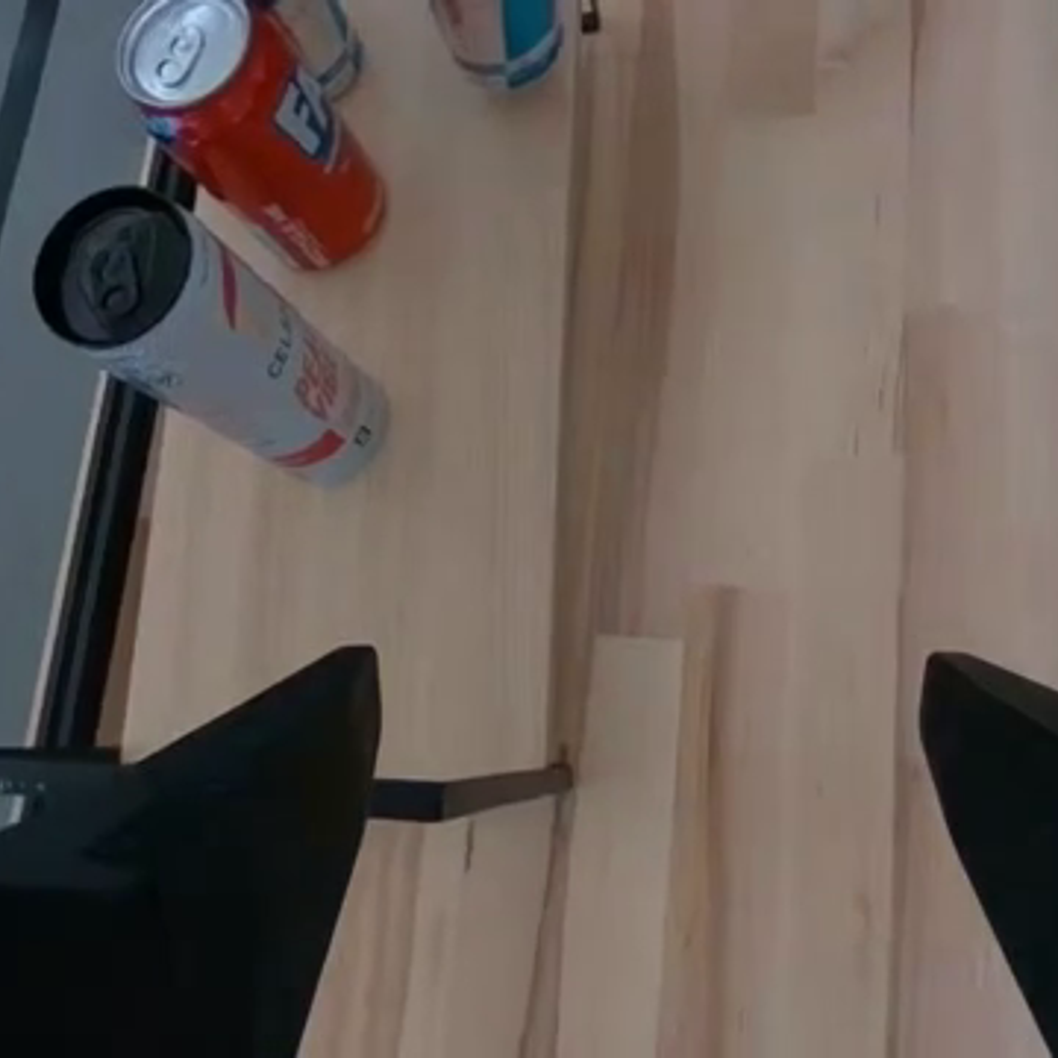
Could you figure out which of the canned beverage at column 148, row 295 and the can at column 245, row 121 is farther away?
Looks like the can.
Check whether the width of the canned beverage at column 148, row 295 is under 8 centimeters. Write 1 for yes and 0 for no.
1
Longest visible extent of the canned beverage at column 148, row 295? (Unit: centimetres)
It comes to about 15.4 centimeters.
